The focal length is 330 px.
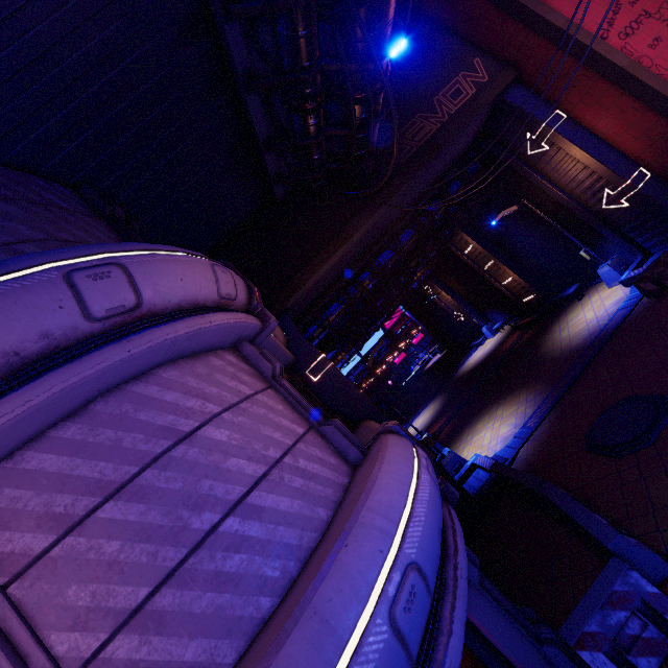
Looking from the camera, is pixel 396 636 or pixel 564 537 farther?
pixel 564 537

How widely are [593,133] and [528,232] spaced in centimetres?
626

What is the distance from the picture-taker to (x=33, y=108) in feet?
18.4

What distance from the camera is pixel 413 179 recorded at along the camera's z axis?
12562 mm

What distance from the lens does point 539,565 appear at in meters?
7.41

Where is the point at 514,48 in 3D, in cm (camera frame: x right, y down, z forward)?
(693, -1099, 1286)

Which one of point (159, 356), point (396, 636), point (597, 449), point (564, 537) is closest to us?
point (396, 636)

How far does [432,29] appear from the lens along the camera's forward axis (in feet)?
46.6

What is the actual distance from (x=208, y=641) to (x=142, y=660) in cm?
55

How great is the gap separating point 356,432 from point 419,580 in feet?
21.0

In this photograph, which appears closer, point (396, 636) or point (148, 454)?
point (396, 636)

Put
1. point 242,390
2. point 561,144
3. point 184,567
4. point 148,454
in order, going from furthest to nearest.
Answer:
point 561,144 → point 242,390 → point 148,454 → point 184,567

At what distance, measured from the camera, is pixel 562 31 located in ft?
37.1

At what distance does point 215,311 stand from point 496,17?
15.7 meters

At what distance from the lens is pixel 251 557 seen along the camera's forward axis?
3.54 meters

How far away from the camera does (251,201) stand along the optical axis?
11836mm

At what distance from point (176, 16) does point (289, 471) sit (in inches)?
327

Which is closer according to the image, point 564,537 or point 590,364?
point 564,537

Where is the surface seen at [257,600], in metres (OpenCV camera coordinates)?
(-0.78, 2.70, 3.38)

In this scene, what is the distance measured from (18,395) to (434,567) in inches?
179

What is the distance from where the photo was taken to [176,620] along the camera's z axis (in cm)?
314

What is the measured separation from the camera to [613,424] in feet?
28.5

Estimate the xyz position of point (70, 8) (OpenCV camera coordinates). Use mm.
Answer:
(-4047, -4993, 5129)
